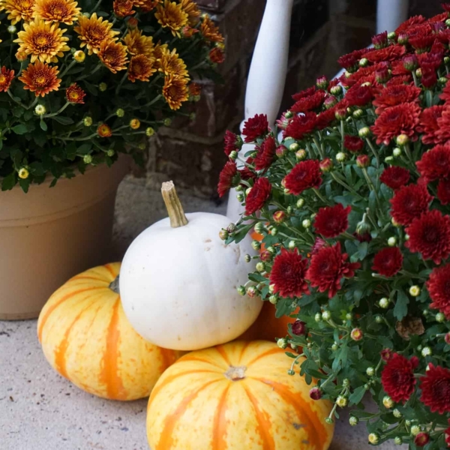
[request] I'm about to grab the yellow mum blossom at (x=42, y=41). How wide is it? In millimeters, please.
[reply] about 58 millimeters
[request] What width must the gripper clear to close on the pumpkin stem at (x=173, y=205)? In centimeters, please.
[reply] about 1.8 centimeters
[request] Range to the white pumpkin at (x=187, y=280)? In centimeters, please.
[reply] about 112.3 centimeters
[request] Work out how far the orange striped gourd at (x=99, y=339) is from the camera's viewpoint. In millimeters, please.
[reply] about 1184 millimeters
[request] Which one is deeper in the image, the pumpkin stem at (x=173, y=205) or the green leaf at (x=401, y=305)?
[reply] the pumpkin stem
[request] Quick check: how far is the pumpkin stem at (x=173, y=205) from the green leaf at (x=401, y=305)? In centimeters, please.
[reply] about 34.3 centimeters
